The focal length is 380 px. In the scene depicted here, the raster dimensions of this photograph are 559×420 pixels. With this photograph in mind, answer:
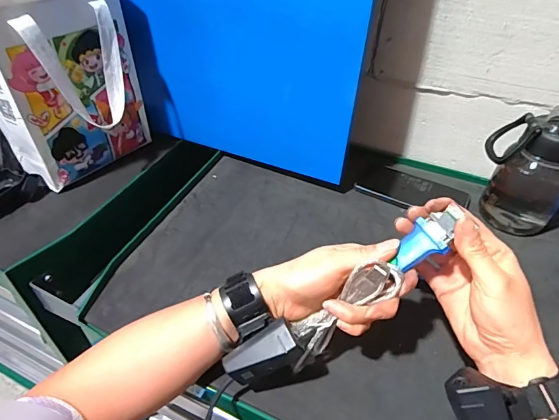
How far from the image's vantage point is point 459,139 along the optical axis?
609 mm

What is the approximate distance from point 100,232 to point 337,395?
1.353ft

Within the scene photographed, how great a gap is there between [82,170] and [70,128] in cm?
7.7

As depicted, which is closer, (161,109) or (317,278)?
(317,278)

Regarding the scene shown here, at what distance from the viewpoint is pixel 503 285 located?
29.9 cm

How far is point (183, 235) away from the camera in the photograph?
0.519 meters

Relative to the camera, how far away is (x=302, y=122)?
83.2cm

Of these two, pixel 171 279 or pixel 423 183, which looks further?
pixel 423 183

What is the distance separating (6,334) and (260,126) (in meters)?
0.893

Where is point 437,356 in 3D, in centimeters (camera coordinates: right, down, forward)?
(16.6, 15.4, 40.5)

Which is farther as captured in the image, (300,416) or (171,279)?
(171,279)

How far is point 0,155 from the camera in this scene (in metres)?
0.573

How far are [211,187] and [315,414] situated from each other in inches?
14.41

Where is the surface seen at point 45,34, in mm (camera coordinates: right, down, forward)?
(-289, -216, 455)

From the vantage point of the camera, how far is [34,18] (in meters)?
0.442

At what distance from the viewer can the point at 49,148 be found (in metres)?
0.535

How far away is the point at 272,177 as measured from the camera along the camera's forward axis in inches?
24.74

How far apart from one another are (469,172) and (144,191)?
21.40 inches

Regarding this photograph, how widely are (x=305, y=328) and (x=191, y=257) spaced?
0.666 feet

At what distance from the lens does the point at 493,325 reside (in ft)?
0.989

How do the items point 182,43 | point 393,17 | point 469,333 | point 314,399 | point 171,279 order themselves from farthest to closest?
point 182,43
point 393,17
point 171,279
point 314,399
point 469,333

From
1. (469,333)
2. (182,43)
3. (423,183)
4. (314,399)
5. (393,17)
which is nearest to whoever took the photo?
(469,333)

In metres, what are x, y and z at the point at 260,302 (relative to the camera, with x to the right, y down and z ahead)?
(-0.019, 0.086, 0.350)
